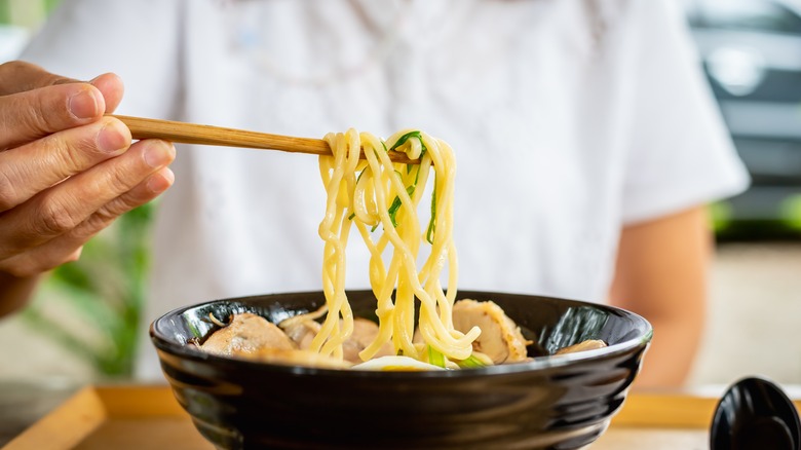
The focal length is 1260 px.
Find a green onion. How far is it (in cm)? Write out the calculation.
Position in the image: (432, 217)
Opposite edges: (429, 242), (435, 180)
Apparent size = √((435 − 429)² + (242 − 180)²) = 62 px
Real size ≈ 2.7 cm
Distance = focal length × real size ÷ apparent size = 1260 × 2.7 ÷ 62 = 54.9 cm
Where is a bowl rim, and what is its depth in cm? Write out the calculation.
Position in the image: (465, 372)
Opposite edges: (153, 343), (646, 347)
Apparent size = √((646 − 153)² + (347 − 343)²) = 493 px
Real size ≈ 16.7 cm
Distance = focal length × real size ÷ apparent size = 1260 × 16.7 ÷ 493 = 42.7 cm
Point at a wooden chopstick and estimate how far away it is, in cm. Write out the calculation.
Position in the image: (231, 137)
Opposite edges: (111, 115), (419, 161)
Apparent size = √((419 − 111)² + (161 − 115)²) = 311 px
Real size ≈ 12.7 cm
Distance = focal length × real size ÷ apparent size = 1260 × 12.7 ÷ 311 = 51.5 cm
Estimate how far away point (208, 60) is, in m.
0.82
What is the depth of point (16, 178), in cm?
52.0
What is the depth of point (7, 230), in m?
0.55
